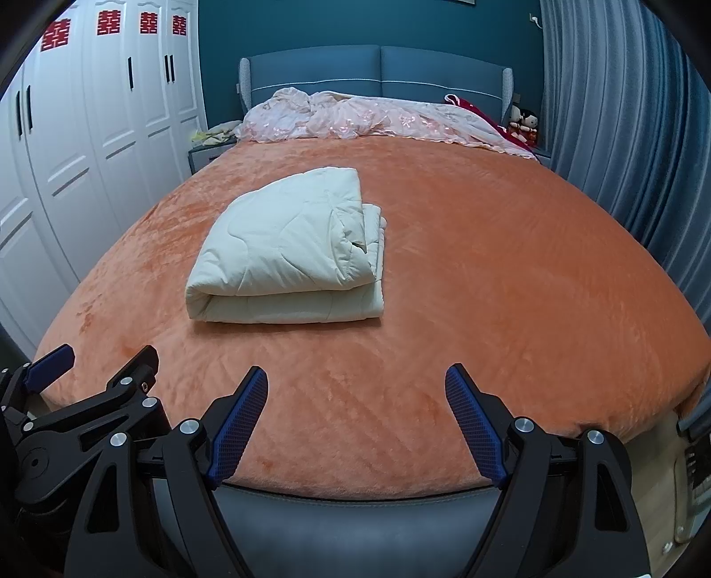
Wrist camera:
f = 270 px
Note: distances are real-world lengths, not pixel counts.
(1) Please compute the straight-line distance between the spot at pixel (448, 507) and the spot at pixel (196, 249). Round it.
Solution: 59 cm
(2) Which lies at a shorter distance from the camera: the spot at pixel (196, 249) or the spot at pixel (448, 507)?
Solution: the spot at pixel (448, 507)
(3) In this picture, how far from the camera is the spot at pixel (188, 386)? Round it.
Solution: 27 cm
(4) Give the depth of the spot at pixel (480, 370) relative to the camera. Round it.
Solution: 29 cm
